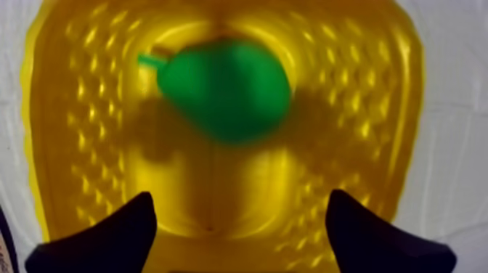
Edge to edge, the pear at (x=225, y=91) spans 8.4cm.
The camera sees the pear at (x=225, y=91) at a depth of 19.1cm.
